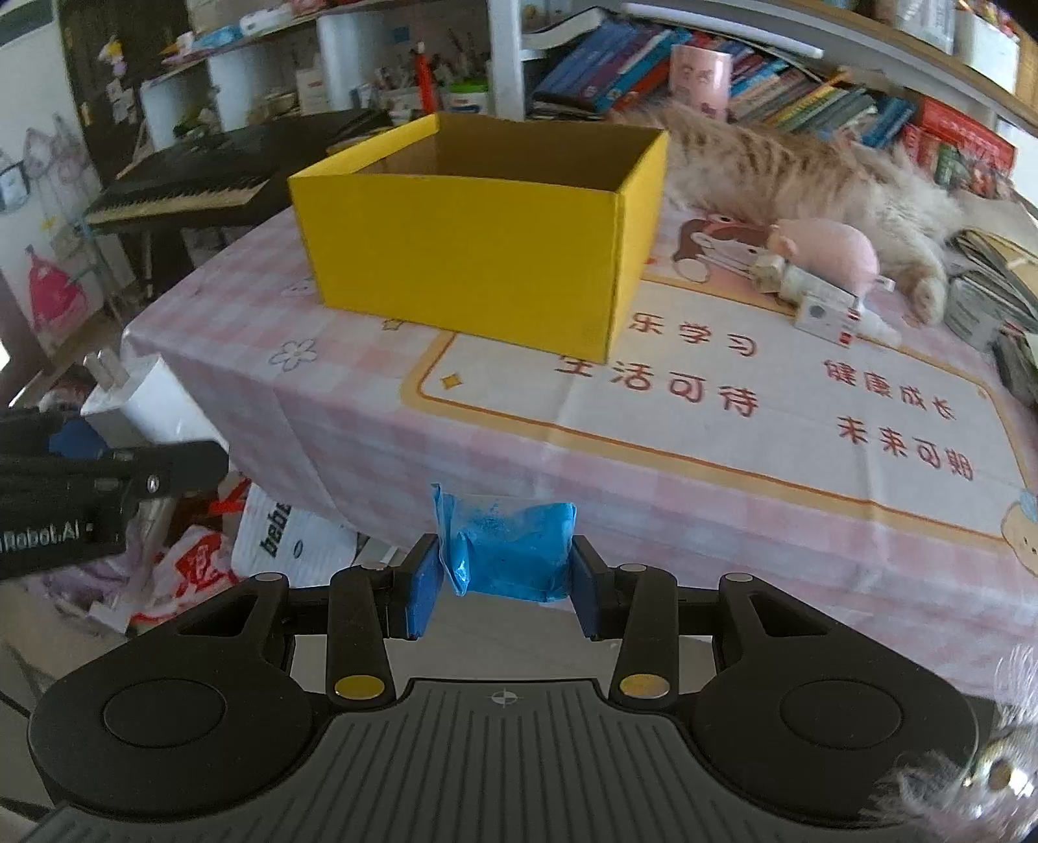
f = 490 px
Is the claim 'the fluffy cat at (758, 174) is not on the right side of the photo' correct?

No.

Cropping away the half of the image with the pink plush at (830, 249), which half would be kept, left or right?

Left.

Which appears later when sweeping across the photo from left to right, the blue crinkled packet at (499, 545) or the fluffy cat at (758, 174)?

The fluffy cat.

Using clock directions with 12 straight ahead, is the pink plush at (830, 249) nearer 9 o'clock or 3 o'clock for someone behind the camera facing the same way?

3 o'clock.

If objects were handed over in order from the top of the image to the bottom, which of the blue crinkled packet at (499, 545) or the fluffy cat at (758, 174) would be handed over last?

The blue crinkled packet.

